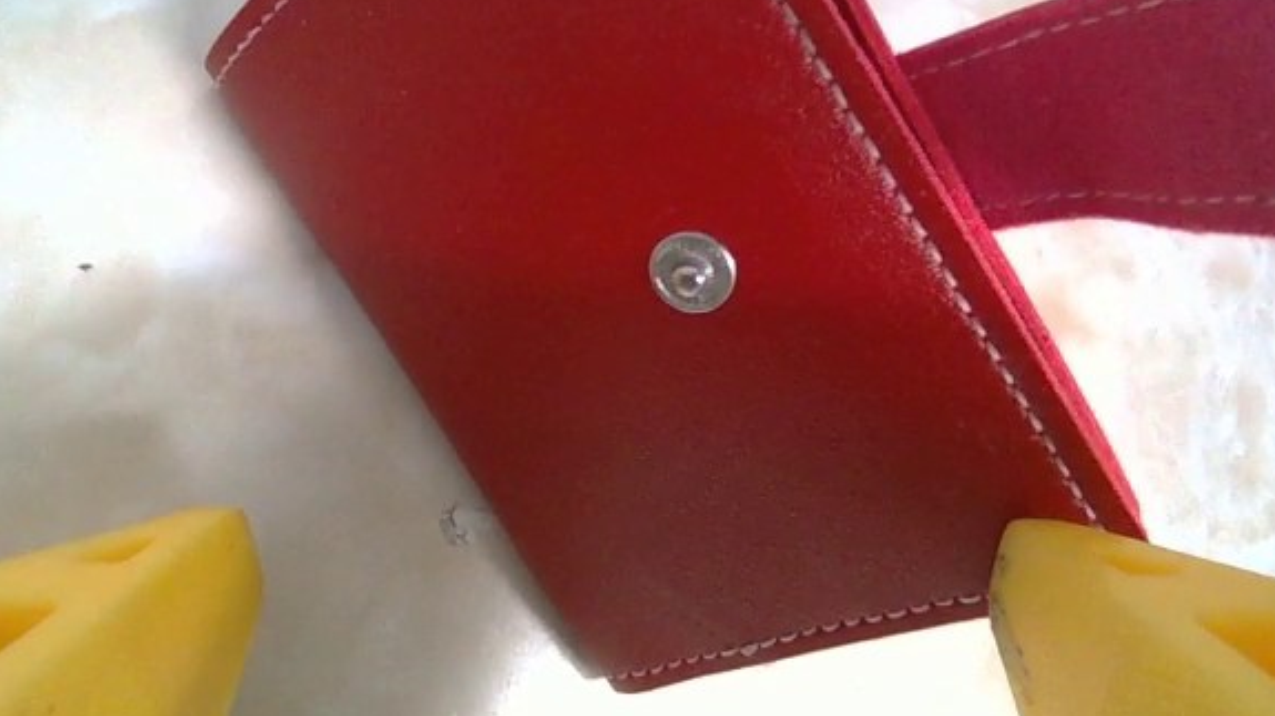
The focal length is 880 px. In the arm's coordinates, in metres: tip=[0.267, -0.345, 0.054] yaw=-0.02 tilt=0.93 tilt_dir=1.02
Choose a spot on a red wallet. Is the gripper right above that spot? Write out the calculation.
Red wallet: pixel (573, 87)
Going straight down, the gripper lands at: (476, 548)
Offset right in the image ≈ -0.016 m, after correcting for the viewing angle (in raw pixels, the point is right of the landing spot)
Offset up in the image ≈ 0.046 m
Image right, in the arm's axes = (cos(yaw), sin(yaw)) = (cos(-0.02), sin(-0.02)) = (1.000, -0.020)
Image up, in the arm's axes = (-sin(yaw), cos(yaw)) = (0.020, 1.000)
Move = offset right * image right + offset up * image up = -0.016 * (1.000, -0.020) + 0.046 * (0.020, 1.000) = (-0.015, 0.046) m
Target = tip + move = (0.267, -0.345) + (-0.015, 0.046) = (0.252, -0.299) m
Length of the move = sqrt((-0.015)^2 + 0.046^2) = 0.048 m
Lined up (within 0.02 m)? 0.048 >= 0.02, so no
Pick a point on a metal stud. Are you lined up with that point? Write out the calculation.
Metal stud: pixel (690, 267)
Going straight down, the gripper lands at: (476, 548)
Offset right in the image ≈ -0.001 m
Offset up in the image ≈ 0.029 m
Image right, in the arm's axes = (cos(yaw), sin(yaw)) = (cos(-0.02), sin(-0.02)) = (1.000, -0.020)
Image up, in the arm's axes = (-sin(yaw), cos(yaw)) = (0.020, 1.000)
Move = offset right * image right + offset up * image up = -0.001 * (1.000, -0.020) + 0.029 * (0.020, 1.000) = (0.000, 0.029) m
Target = tip + move = (0.267, -0.345) + (0.000, 0.029) = (0.267, -0.316) m
Length of the move = sqrt(0.000^2 + 0.029^2) = 0.029 m
Lined up (within 0.02 m)? 0.029 >= 0.02, so no
